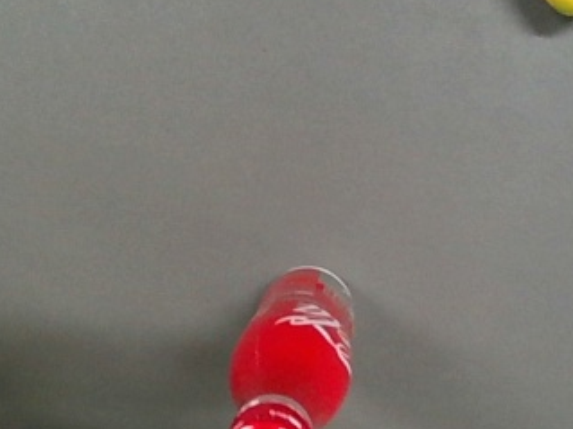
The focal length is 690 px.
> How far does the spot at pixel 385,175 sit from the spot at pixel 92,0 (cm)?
roughly 18.2 cm
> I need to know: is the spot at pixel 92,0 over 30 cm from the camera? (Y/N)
Y
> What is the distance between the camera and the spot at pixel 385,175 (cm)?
Its depth is about 38.4 cm.
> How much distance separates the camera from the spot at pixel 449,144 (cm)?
It's 37.9 cm away.
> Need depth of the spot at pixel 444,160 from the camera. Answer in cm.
Depth: 38.0 cm.
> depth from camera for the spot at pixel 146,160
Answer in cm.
I'd estimate 39.4 cm.
